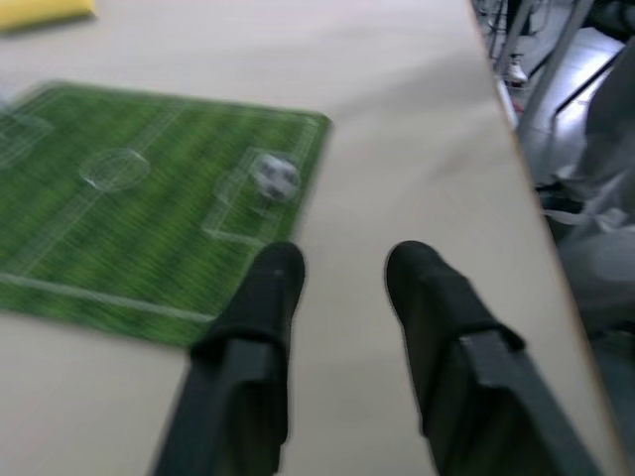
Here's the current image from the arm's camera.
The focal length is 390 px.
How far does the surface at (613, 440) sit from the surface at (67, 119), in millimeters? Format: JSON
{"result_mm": 365}

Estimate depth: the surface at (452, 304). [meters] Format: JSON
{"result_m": 0.069}

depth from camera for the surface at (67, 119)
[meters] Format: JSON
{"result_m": 0.289}

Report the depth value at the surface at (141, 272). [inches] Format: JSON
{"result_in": 7.3}

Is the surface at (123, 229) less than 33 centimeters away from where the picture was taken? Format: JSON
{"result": true}

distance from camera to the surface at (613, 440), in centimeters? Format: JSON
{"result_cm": 13.5}

